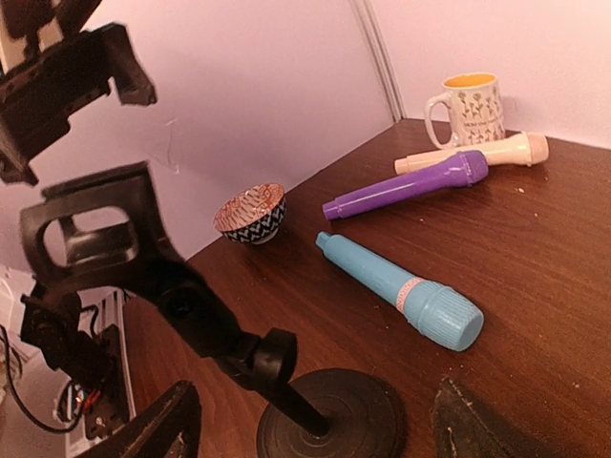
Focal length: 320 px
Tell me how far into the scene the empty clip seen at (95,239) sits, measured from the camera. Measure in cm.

The depth is 10.3 centimeters.

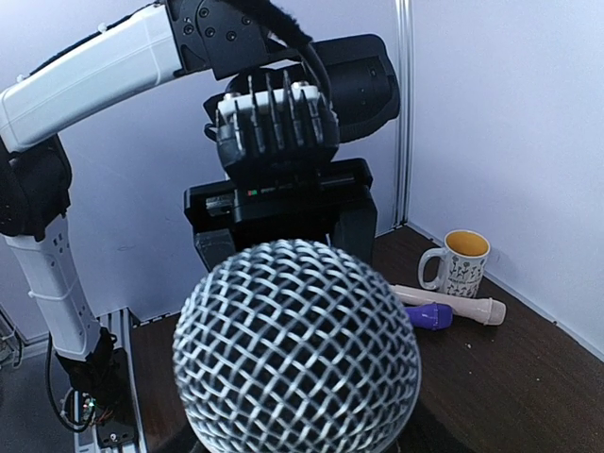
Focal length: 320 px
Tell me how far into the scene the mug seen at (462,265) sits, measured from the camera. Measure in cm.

The depth is 50.1 centimeters.

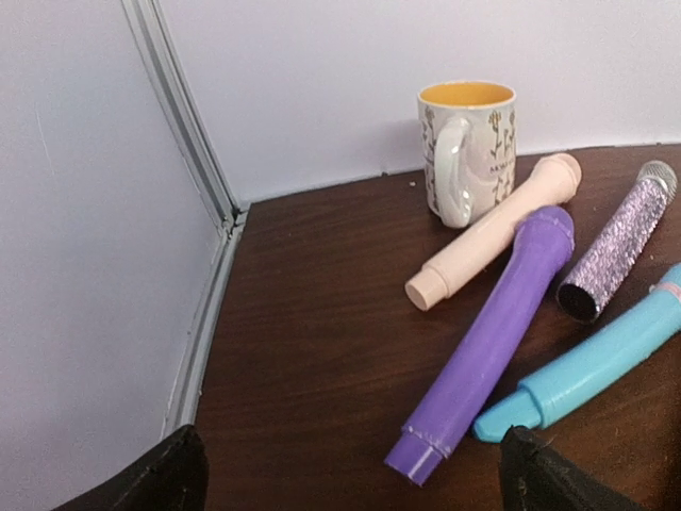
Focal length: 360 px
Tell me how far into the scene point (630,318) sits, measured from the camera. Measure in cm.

The depth is 18.0 centimeters.

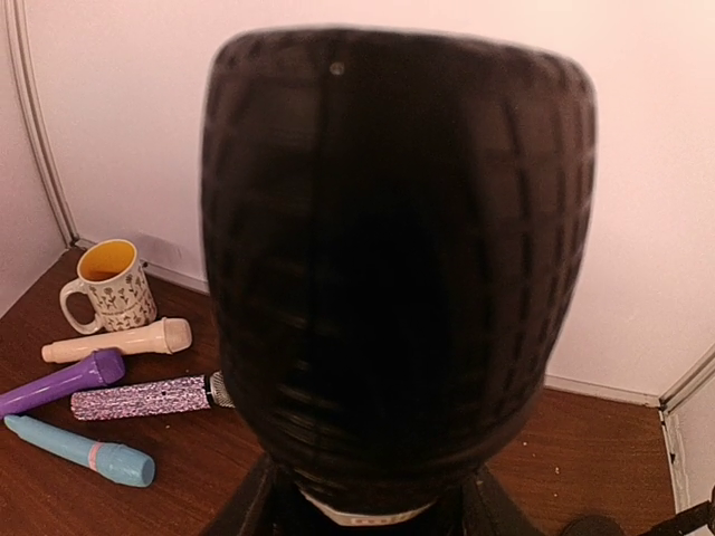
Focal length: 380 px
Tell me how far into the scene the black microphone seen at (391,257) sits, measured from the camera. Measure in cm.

The depth is 4.4 centimeters.

